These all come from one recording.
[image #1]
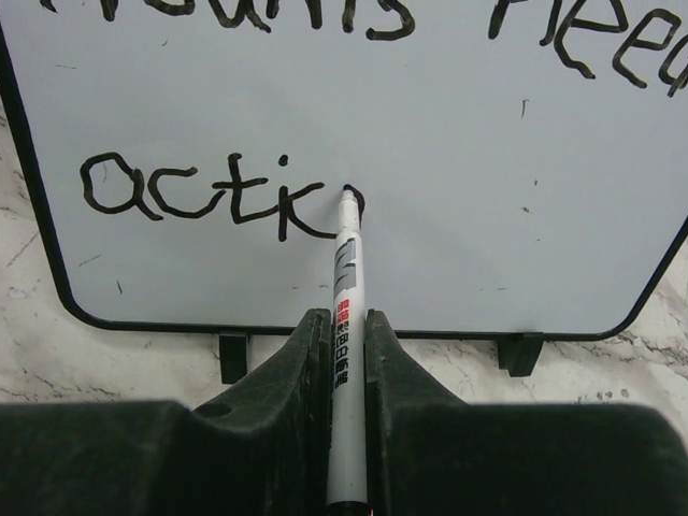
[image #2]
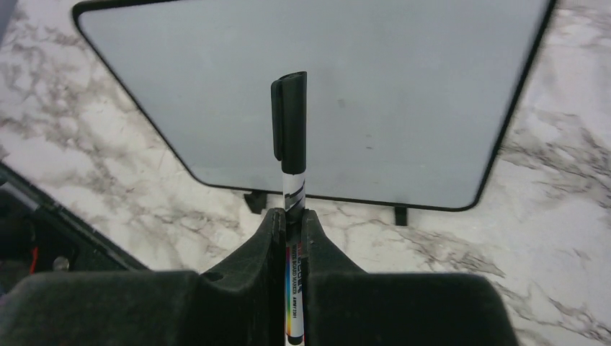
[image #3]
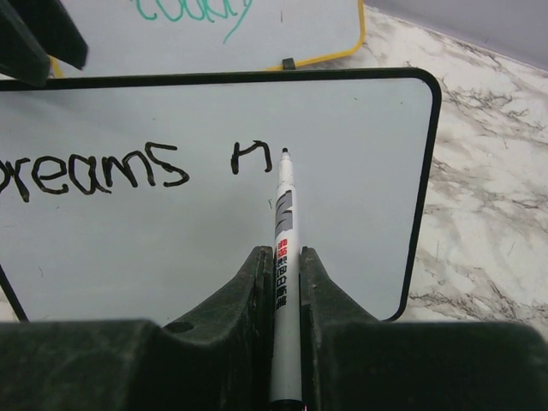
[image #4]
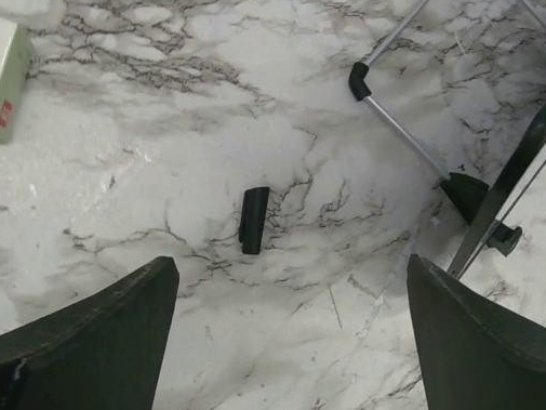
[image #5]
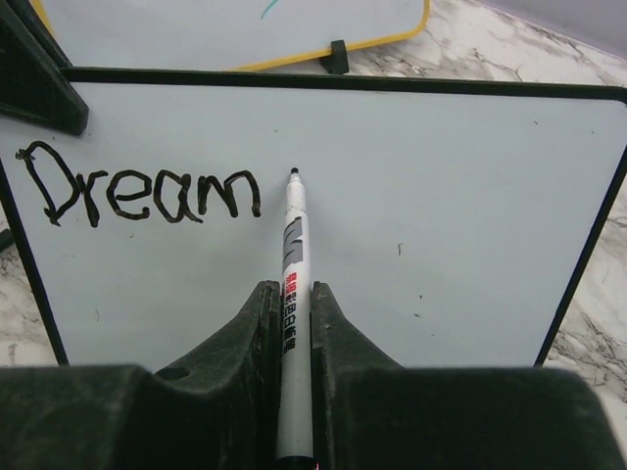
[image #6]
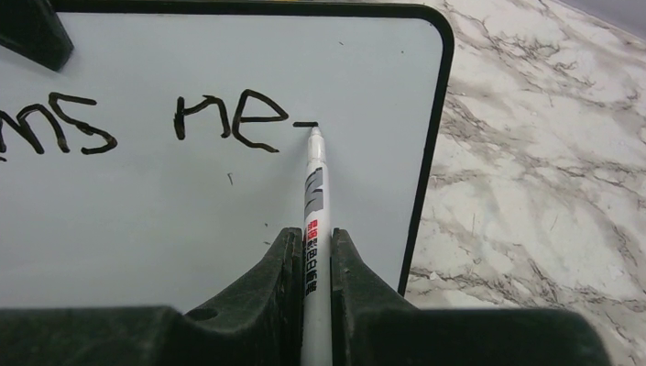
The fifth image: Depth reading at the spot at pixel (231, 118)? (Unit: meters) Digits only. 0.179
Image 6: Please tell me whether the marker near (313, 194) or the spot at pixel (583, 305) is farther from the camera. spot at pixel (583, 305)
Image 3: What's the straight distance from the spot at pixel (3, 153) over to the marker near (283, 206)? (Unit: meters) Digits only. 0.173
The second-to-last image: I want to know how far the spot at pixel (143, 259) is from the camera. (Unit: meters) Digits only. 0.210
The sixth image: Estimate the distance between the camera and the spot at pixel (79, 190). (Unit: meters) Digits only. 0.194
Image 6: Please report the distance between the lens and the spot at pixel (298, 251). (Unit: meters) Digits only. 0.124
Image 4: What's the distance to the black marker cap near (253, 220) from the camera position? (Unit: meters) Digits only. 0.282
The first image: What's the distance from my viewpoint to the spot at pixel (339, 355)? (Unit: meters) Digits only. 0.127
